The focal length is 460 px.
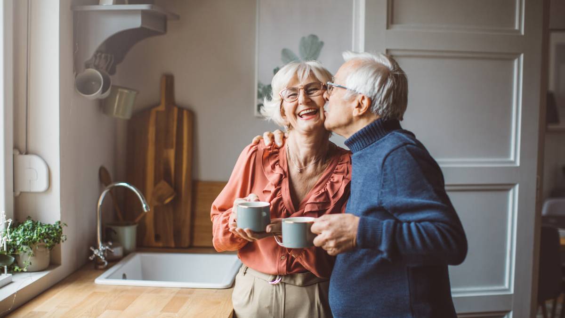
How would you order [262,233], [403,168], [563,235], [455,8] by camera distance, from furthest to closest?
[563,235], [455,8], [262,233], [403,168]

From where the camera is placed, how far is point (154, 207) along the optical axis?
223 centimetres

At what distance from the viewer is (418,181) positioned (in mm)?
1034

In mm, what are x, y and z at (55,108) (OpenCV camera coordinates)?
(-801, -178, 1634)

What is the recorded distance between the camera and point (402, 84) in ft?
3.86

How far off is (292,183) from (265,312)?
1.33 feet

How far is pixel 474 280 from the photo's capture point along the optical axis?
2.12m

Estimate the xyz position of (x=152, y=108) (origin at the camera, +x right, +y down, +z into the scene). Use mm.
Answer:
(-627, -243, 2232)

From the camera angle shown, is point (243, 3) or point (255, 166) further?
point (243, 3)

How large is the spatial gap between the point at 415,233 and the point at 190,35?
163 centimetres

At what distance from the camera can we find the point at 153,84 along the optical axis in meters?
2.25

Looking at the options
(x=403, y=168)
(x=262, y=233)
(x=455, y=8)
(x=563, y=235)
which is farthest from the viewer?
(x=563, y=235)

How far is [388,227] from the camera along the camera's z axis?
3.40ft

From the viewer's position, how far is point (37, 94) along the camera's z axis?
162 centimetres

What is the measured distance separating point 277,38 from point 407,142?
1309 millimetres

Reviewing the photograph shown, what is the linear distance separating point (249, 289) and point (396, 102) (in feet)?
2.40

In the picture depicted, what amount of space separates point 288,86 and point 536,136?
130 centimetres

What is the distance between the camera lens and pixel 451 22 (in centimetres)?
203

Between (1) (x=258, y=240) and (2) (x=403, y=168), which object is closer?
(2) (x=403, y=168)

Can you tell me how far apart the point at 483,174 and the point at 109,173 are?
1.72m

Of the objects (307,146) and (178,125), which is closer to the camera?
(307,146)

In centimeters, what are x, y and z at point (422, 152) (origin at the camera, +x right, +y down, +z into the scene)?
(33, -2, 108)

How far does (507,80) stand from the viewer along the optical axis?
2.08m
